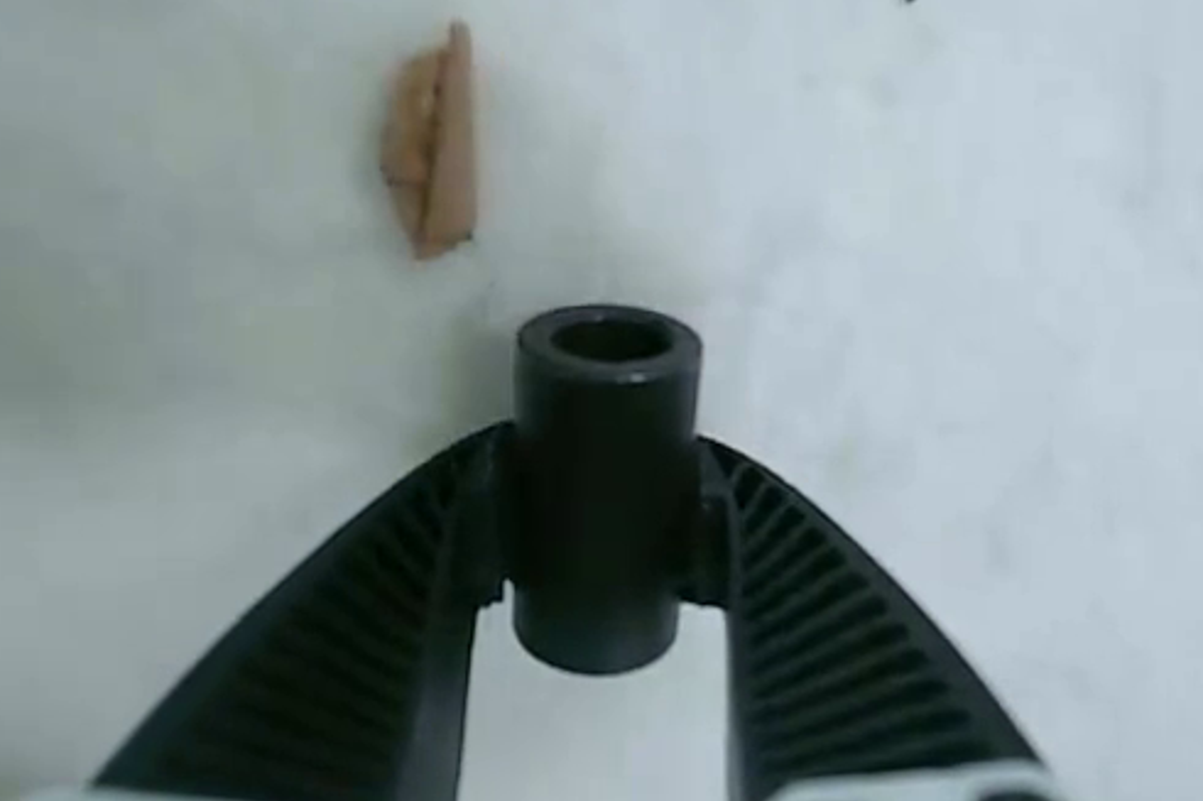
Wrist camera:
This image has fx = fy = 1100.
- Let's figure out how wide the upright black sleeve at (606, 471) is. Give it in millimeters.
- Around 22mm across.
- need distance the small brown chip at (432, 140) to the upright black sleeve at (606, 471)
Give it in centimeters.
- About 4cm, straight-line.
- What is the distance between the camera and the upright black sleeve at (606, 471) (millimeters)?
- 109mm, roughly.
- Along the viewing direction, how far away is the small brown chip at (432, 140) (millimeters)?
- That's 107mm.
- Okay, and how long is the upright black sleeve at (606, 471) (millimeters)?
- It measures roughly 40mm.
